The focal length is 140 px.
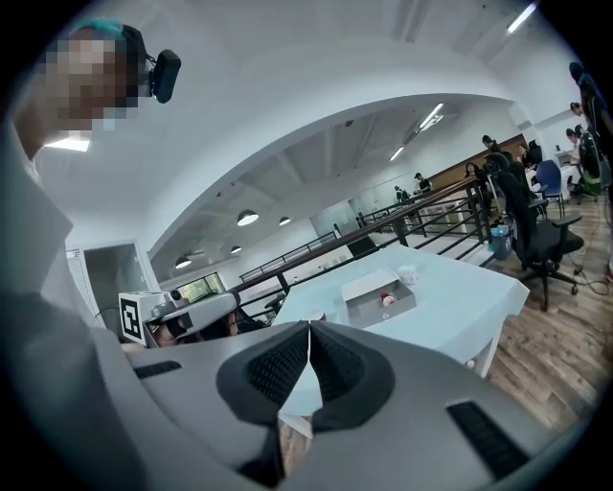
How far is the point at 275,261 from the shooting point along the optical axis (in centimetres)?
736.8

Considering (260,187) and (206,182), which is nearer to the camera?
(206,182)

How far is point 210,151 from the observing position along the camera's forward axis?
1416mm

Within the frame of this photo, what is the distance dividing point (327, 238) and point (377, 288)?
6858mm

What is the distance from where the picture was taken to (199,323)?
13.4 centimetres

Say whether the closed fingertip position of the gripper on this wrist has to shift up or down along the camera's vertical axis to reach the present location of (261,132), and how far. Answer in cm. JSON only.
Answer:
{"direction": "up", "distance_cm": 132.8}

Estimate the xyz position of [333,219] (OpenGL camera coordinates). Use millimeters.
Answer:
(1356, 1501, -7447)

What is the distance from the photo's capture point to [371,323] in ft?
1.512

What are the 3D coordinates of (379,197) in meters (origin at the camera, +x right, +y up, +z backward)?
(3.626, 2.559, -6.653)

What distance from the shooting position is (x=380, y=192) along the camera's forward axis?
659.7 centimetres

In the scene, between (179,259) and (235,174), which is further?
(179,259)

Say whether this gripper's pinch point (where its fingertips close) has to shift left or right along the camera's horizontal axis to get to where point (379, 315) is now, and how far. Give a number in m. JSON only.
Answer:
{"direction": "right", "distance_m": 0.258}

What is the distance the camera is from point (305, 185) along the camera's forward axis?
6.572m

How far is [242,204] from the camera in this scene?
5.145 meters

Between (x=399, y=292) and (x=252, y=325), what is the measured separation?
132.6cm

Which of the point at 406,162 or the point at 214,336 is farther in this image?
the point at 406,162

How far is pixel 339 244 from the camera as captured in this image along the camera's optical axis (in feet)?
4.569

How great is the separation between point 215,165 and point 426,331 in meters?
2.212

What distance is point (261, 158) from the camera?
147.7 centimetres

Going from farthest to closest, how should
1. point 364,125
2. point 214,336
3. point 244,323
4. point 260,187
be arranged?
1. point 260,187
2. point 364,125
3. point 244,323
4. point 214,336

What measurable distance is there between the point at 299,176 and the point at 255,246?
413.8 centimetres

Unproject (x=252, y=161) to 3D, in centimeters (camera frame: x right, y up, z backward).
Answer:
(-63.4, 98.1, -144.6)

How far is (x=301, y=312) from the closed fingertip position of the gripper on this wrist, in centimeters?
79.0

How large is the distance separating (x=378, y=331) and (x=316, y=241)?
6867 mm

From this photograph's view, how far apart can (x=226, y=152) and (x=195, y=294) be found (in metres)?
6.447

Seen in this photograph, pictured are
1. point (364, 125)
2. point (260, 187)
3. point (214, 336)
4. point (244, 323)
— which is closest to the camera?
point (214, 336)

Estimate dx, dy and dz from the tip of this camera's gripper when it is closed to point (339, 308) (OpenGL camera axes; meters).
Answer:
(0.163, -0.248, -0.572)
